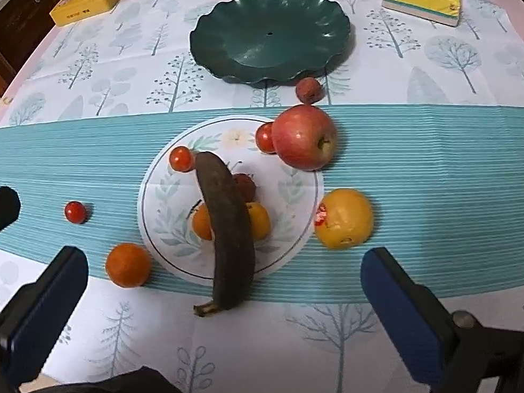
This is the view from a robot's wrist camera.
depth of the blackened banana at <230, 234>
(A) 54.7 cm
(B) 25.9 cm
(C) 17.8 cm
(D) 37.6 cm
B
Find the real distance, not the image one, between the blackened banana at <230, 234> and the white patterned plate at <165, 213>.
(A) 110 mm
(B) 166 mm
A
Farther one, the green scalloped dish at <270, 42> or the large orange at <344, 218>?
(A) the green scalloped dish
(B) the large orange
A
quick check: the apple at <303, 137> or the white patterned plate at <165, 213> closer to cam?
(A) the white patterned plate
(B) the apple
B
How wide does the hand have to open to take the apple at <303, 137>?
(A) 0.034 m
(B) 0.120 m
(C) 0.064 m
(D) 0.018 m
C
